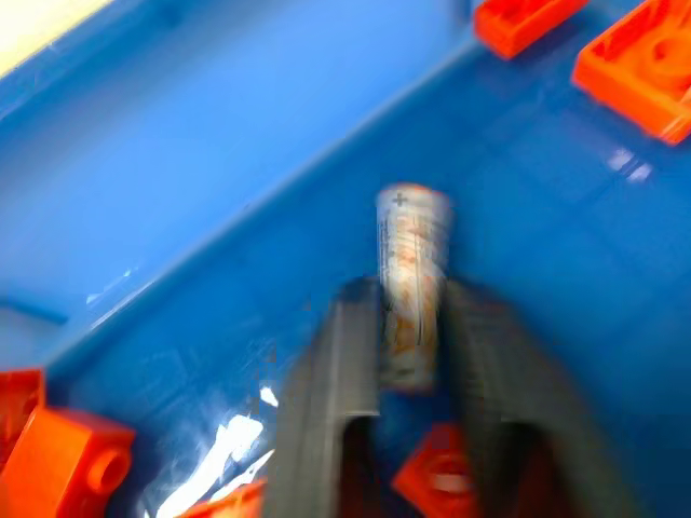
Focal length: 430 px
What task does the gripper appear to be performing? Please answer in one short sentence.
The gripper appears to be grasping a battery in a blue container.

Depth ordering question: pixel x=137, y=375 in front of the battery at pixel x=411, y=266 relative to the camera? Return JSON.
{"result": false}

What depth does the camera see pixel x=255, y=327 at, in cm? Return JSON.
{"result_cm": 11.6}

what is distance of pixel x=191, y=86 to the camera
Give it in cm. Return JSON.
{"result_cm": 9.4}

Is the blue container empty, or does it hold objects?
It holds objects

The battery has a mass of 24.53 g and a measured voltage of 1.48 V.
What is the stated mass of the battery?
24.53 g

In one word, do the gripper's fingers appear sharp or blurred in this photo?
Blurred

